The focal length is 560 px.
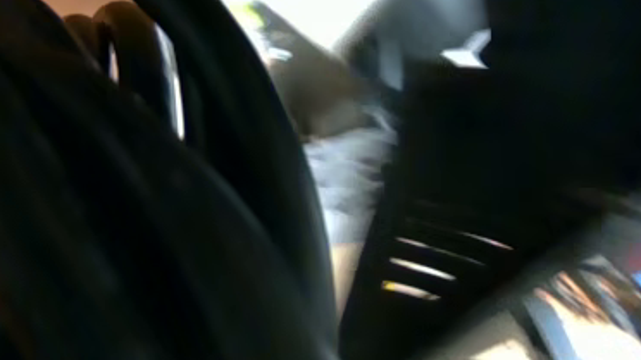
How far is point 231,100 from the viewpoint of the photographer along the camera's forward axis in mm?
84

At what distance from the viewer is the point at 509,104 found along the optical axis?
0.334 ft

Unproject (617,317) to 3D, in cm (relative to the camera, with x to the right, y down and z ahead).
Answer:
(99.7, 46.8, 193.7)

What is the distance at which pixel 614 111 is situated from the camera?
9.8 centimetres

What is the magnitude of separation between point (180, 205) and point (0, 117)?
24 millimetres

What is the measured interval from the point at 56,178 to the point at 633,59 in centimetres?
9.2

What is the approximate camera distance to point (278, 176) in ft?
0.271

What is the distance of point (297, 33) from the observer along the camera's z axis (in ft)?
9.011

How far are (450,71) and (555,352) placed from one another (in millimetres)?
1161

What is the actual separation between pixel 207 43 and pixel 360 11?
275.4cm

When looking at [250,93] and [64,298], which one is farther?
[250,93]

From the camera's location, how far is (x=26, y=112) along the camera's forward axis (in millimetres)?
69

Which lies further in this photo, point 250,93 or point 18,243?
point 250,93

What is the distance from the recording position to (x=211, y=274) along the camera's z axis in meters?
0.066

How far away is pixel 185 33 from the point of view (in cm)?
8.5

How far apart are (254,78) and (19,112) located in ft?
0.110

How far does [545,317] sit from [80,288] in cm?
126.6

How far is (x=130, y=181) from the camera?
6.8 centimetres

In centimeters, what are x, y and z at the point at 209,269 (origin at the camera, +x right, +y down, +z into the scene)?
(-1.4, 1.1, 6.6)

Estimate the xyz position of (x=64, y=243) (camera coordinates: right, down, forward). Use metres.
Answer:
(-0.030, 0.007, 0.062)
